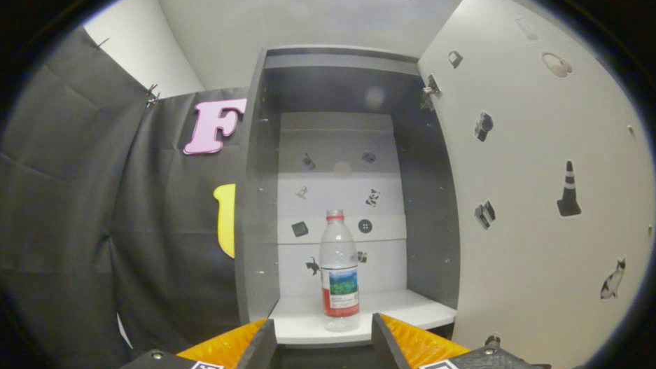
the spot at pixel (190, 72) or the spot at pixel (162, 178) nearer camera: the spot at pixel (162, 178)
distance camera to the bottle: 32.8 centimeters
